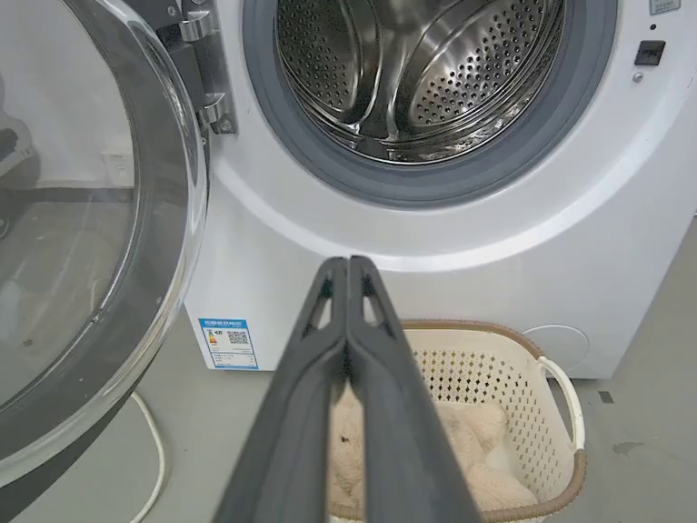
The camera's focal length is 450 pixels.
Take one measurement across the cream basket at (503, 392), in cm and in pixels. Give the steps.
Physical size ≈ 23.2 cm
Edges: (474, 323), (553, 513)
Size in the image = √((553 - 474)² + (513 - 323)²) = 206 px
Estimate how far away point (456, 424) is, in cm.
50.9
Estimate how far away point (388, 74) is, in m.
0.776
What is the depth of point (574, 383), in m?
0.677
